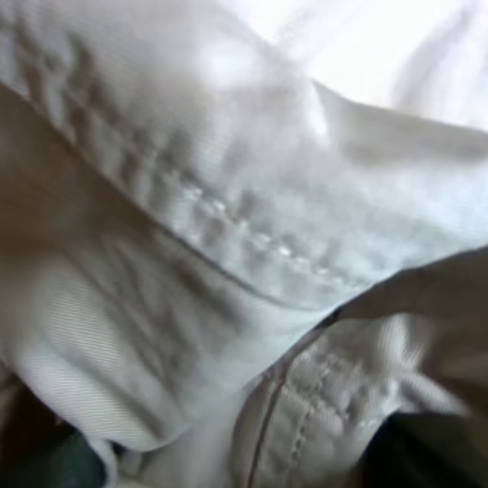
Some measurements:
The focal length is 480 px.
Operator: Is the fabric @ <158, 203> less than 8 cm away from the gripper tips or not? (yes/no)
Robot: Yes
